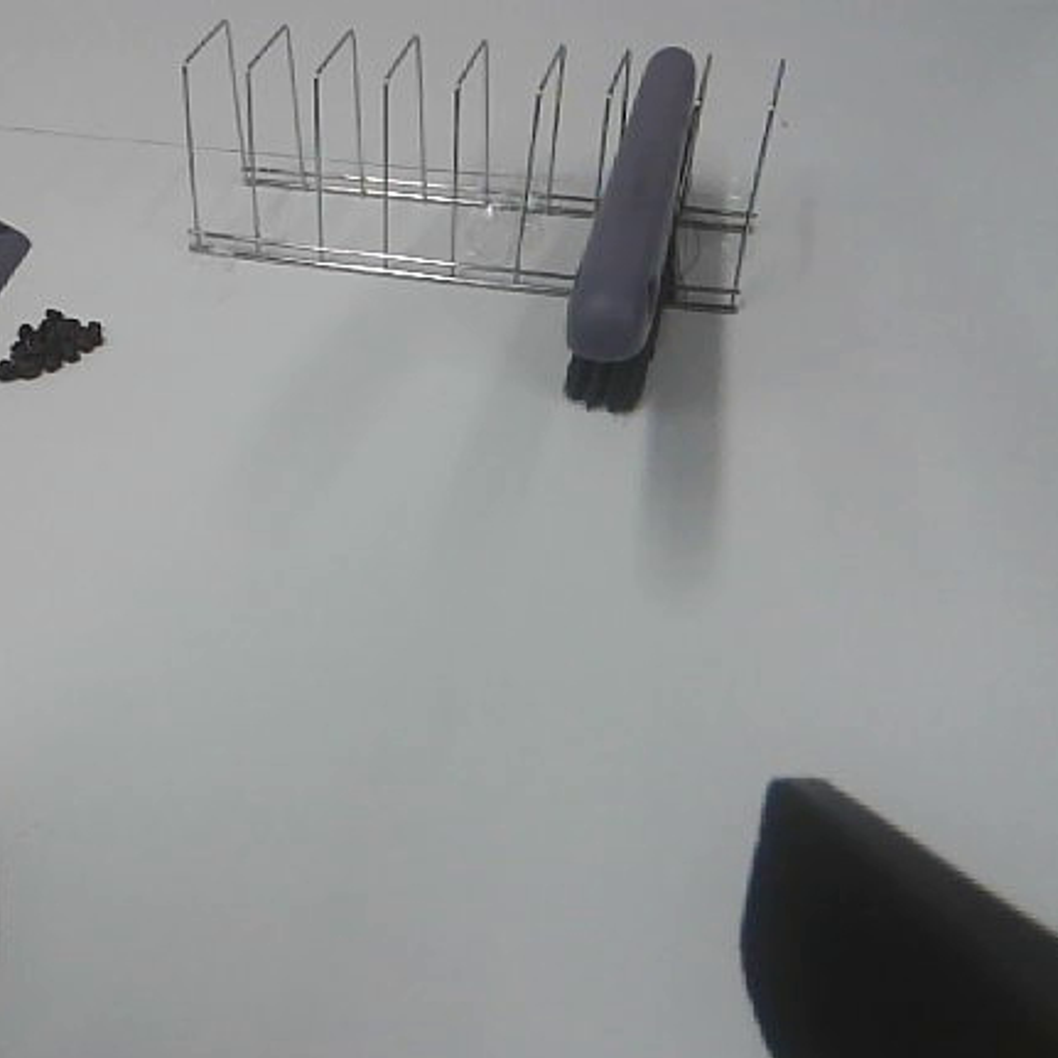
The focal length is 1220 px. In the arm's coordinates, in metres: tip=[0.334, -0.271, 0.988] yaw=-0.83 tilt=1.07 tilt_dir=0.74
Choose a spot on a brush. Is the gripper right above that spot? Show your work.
Brush: at (627, 207)
Where the gripper would land: below the picture
Gap right in the picture ~ 0.109 m
Gap up in the picture ~ 0.358 m
Picture right, in the arm's axes = (cos(yaw), sin(yaw)) = (cos(-0.83), sin(-0.83)) = (0.675, -0.738)
Picture up, in the arm's axes = (-sin(yaw), cos(yaw)) = (0.738, 0.675)
Move = gap right * picture right + gap up * picture up = 0.109 * (0.675, -0.738) + 0.358 * (0.738, 0.675) = (0.338, 0.161) m
New position = tip + move = (0.334, -0.271) + (0.338, 0.161) = (0.672, -0.110) m
Distance to move = sqrt(0.338**2 + 0.161**2) = 0.374 m
Lined up (within 0.02 m)? 0.374 >= 0.02, so no
